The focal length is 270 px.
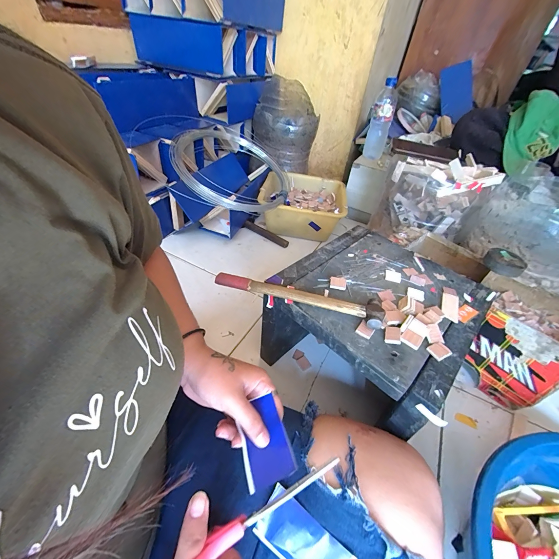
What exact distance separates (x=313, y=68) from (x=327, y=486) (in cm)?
122.8

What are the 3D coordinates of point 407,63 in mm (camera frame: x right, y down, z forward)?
(612, -1035, 1314)

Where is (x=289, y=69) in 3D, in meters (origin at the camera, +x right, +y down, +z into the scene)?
(0.040, -0.796, 1.040)

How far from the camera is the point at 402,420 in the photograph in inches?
13.40

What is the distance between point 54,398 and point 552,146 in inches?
46.79

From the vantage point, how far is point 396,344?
1.162 ft

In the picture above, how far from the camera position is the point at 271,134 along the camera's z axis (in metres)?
0.93

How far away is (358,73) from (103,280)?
44.71 inches

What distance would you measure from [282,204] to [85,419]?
755 millimetres

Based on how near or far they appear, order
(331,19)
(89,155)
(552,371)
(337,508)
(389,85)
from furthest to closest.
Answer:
(331,19) > (389,85) > (552,371) > (337,508) > (89,155)

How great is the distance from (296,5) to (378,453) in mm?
1276

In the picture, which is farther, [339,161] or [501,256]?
[339,161]

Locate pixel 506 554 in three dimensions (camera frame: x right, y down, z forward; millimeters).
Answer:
(260, 315, 314)

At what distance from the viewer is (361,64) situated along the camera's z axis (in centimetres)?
94.1

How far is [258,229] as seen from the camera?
89.0 cm

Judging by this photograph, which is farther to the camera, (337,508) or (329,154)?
(329,154)

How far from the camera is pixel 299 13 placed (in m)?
0.93

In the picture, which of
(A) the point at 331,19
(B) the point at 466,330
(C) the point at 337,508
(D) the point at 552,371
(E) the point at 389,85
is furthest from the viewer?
(A) the point at 331,19

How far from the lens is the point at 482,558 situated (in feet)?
0.87

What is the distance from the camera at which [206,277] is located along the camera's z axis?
0.72 m

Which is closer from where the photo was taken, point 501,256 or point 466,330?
point 466,330

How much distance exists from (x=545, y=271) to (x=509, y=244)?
0.08 m

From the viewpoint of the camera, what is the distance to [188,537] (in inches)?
7.60
